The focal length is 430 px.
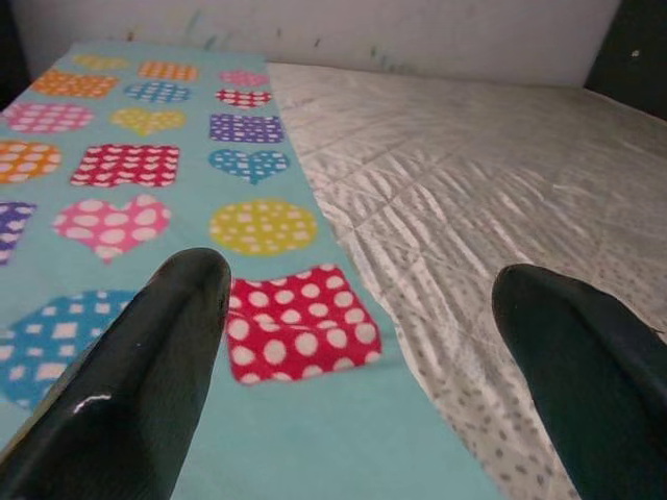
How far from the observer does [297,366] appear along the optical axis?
35.8 centimetres

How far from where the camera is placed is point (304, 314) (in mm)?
420

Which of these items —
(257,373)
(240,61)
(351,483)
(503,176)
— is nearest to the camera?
(351,483)

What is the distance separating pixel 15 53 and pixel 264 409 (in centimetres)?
123.0

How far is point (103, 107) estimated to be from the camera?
2.533ft

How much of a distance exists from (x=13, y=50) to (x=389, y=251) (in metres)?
1.138

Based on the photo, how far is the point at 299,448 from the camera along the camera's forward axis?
300 mm

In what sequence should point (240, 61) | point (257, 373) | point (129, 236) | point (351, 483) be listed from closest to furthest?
point (351, 483) → point (257, 373) → point (129, 236) → point (240, 61)

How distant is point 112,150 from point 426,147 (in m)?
0.566

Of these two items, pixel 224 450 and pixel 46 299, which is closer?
pixel 224 450

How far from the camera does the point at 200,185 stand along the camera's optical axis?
1.958 ft

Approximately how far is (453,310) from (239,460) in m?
0.265

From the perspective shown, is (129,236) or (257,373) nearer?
(257,373)

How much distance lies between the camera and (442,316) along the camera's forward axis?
0.445m

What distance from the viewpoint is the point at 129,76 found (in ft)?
3.044

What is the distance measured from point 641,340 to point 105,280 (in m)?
0.449

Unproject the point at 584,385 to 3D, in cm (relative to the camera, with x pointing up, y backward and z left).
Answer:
(-2.2, -7.0, -4.0)

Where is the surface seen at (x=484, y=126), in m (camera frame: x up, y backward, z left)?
(0.301, -1.032, -0.352)

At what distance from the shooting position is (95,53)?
1.013 meters

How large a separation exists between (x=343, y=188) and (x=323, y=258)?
19.7 centimetres

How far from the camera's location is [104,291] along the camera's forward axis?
15.98 inches

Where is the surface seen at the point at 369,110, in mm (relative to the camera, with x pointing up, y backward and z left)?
(329, -1004, -71)

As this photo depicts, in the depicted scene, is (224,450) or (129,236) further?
(129,236)
